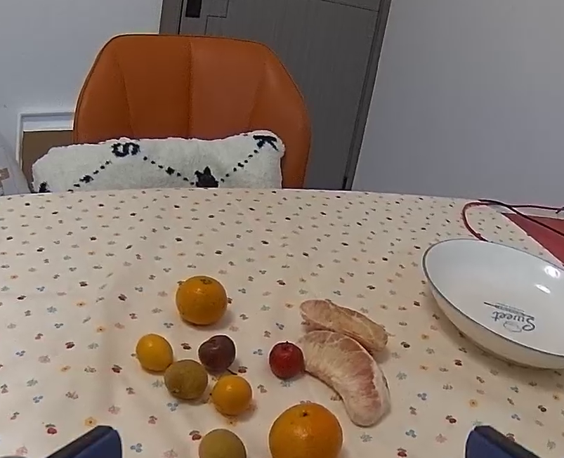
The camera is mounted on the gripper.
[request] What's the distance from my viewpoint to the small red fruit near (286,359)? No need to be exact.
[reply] Approx. 35 cm.
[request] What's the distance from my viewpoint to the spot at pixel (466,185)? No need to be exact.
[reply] Approx. 159 cm.
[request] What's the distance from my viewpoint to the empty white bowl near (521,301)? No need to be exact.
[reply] Approx. 50 cm.
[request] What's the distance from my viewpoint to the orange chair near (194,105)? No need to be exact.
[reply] Approx. 106 cm.
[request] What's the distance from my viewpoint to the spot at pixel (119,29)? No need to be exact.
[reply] Approx. 176 cm.
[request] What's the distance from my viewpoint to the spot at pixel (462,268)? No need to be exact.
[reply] Approx. 52 cm.
